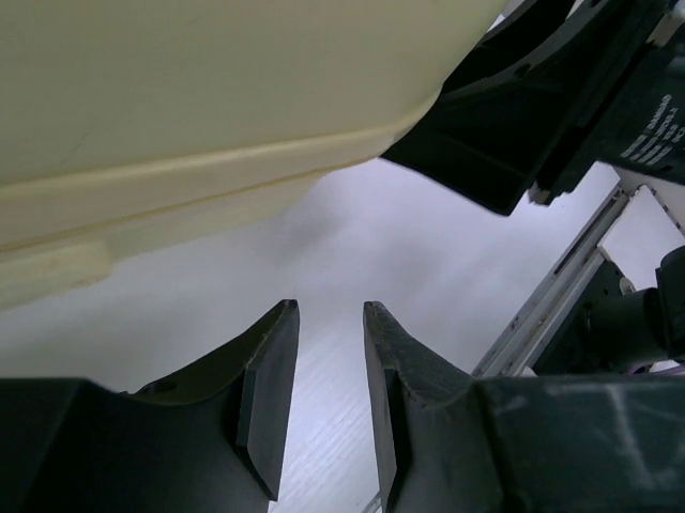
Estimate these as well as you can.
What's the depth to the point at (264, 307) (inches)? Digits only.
10.1

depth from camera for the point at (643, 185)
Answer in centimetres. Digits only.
56.7

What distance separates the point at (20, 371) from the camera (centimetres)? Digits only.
18.9

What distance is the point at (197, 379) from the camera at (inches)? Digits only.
3.1

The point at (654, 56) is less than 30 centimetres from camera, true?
Yep

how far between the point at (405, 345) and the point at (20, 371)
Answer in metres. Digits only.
0.190

